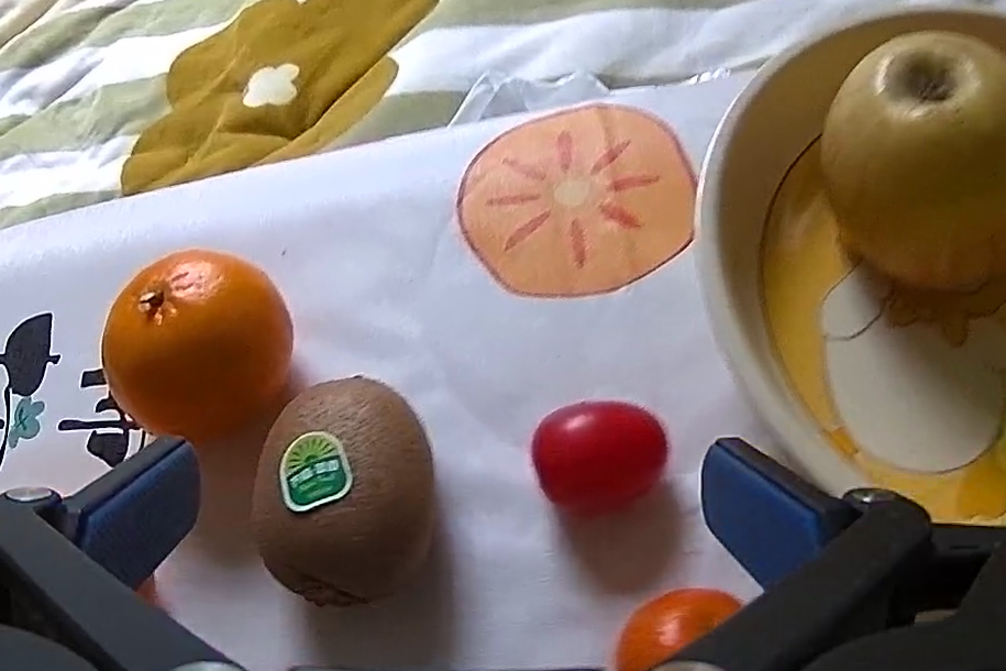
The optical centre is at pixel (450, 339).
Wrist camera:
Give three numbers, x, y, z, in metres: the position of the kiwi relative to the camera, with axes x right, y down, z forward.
-0.024, 0.054, 0.196

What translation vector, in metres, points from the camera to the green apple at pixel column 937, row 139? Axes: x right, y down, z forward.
0.128, -0.030, 0.182

